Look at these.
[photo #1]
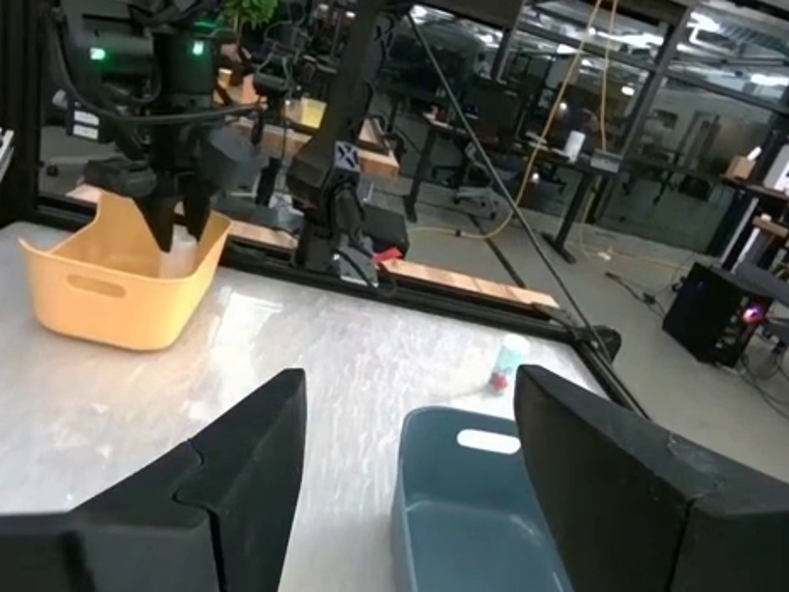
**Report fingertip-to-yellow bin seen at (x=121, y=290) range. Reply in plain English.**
39.2 cm from the fingertips.

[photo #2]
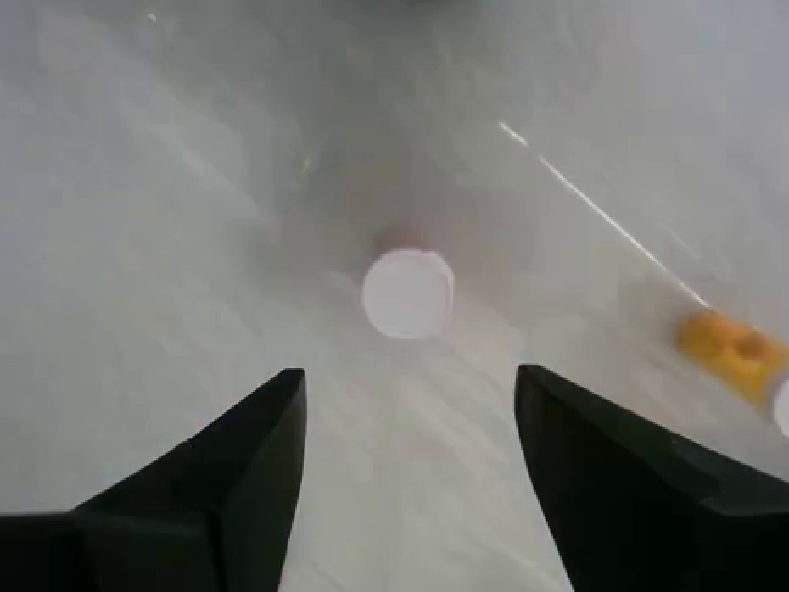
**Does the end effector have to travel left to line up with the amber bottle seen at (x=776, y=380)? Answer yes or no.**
No

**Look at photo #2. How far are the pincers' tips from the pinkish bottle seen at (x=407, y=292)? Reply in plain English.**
5.2 cm.

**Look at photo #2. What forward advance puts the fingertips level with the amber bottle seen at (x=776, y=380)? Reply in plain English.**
It's 4.9 cm.

